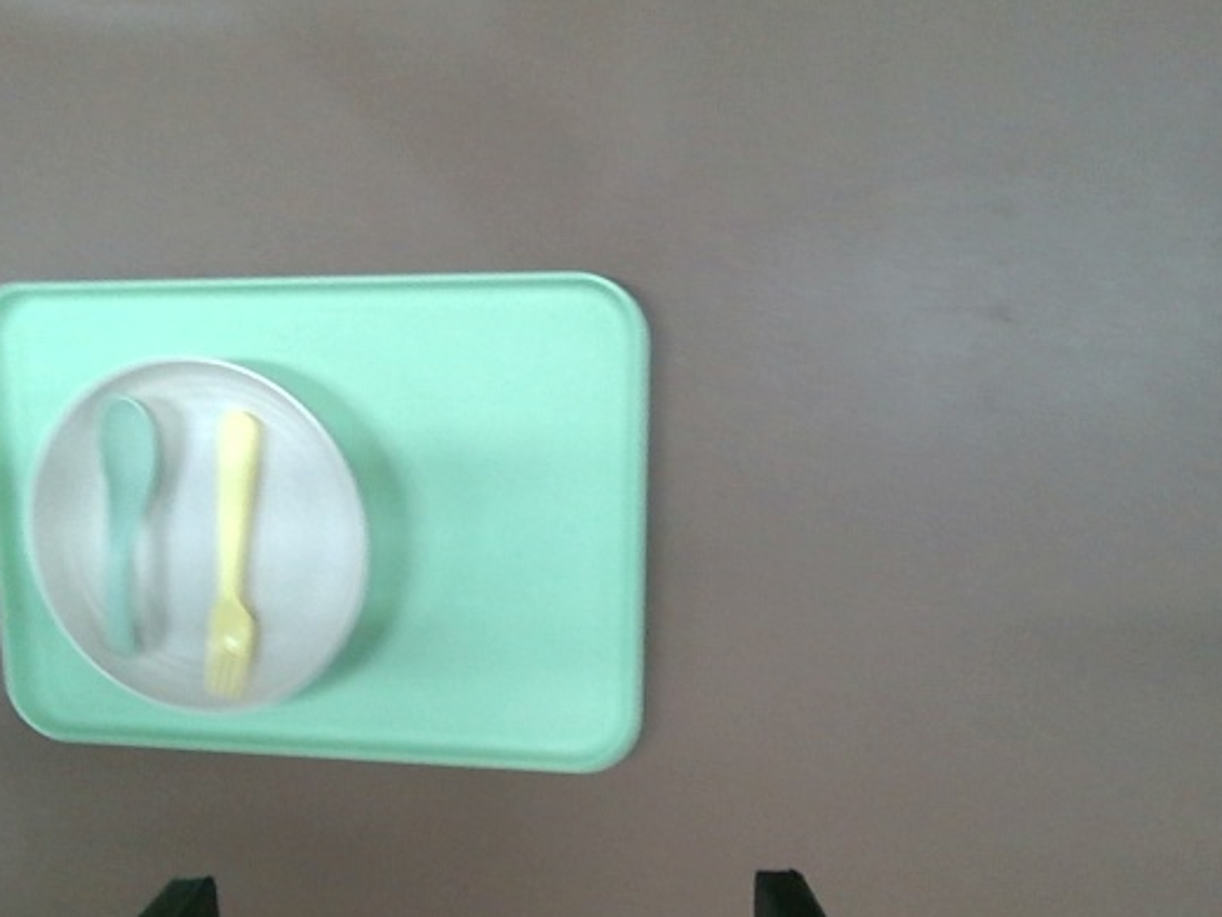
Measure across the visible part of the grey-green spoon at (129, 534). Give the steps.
True size ≈ 14.5 cm
Opposite edges: (129, 398), (129, 652)
Size in the image = 652 − 398 = 254 px
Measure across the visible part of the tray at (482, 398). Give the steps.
True size ≈ 26.7 cm
Opposite edges: (309, 280), (309, 755)
Size in the image = 755 − 280 = 475 px
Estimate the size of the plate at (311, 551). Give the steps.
True size ≈ 19.5 cm
Opposite edges: (198, 360), (198, 708)
Size in the image = 708 − 360 = 348 px
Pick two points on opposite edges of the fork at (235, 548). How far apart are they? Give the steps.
True size ≈ 16.2 cm
Opposite edges: (227, 699), (243, 413)
Size in the image = √((243 − 227)² + (699 − 413)²) = 286 px
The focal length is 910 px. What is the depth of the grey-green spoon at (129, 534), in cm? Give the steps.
Distance = focal length × true size ÷ size in the image = 910 × 14.5 ÷ 254 = 51.9 cm
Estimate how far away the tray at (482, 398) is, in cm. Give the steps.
Distance = focal length × true size ÷ size in the image = 910 × 26.7 ÷ 475 = 51.2 cm
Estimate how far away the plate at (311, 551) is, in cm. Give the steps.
Distance = focal length × true size ÷ size in the image = 910 × 19.5 ÷ 348 = 51.0 cm
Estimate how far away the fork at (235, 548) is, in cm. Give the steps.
Distance = focal length × true size ÷ size in the image = 910 × 16.2 ÷ 286 = 51.5 cm
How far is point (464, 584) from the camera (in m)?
0.50
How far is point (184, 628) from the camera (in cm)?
52.3
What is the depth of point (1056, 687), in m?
0.47
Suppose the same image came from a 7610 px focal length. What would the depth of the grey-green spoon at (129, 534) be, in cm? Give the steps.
Distance = focal length × true size ÷ size in the image = 7610 × 14.5 ÷ 254 = 434.4 cm
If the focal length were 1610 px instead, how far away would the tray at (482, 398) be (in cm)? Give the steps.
Distance = focal length × true size ÷ size in the image = 1610 × 26.7 ÷ 475 = 90.5 cm
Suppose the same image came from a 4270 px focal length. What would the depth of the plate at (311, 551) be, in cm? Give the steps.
Distance = focal length × true size ÷ size in the image = 4270 × 19.5 ÷ 348 = 239.3 cm
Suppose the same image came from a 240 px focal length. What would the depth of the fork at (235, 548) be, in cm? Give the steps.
Distance = focal length × true size ÷ size in the image = 240 × 16.2 ÷ 286 = 13.6 cm
